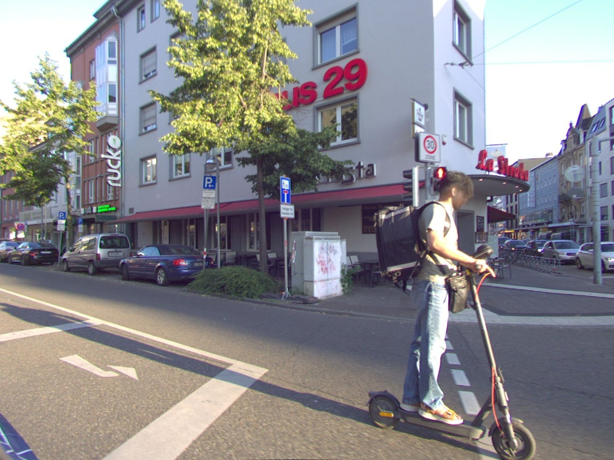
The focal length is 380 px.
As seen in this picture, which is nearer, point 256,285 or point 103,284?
point 256,285

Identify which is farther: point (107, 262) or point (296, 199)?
point (107, 262)

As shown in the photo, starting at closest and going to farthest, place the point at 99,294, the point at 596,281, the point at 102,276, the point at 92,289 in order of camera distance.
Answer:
the point at 99,294 → the point at 92,289 → the point at 596,281 → the point at 102,276

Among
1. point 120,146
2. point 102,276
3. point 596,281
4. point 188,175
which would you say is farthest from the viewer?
point 120,146

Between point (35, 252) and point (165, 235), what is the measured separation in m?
8.30

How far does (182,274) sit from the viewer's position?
12.1 metres

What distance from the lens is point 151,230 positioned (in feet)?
71.8

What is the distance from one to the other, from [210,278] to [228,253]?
6707 mm

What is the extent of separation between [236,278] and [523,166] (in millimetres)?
10394

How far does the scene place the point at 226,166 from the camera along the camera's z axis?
58.8 feet

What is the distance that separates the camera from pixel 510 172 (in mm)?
12584

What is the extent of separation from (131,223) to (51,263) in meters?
7.51

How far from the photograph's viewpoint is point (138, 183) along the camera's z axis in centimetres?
2293

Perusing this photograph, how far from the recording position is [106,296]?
10.2 metres

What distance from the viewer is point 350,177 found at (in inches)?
525

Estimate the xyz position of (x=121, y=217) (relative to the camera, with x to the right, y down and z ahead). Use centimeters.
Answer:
(-1190, -77, 2421)

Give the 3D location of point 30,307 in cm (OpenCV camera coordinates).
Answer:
(-612, 167, 830)

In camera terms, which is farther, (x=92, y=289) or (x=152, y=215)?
(x=152, y=215)

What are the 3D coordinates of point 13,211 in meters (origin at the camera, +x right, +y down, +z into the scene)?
(-32.57, -2.02, 41.48)

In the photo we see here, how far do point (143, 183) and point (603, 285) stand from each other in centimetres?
2266

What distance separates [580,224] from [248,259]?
205ft

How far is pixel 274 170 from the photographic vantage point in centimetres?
1172

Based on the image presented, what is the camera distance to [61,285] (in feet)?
43.0
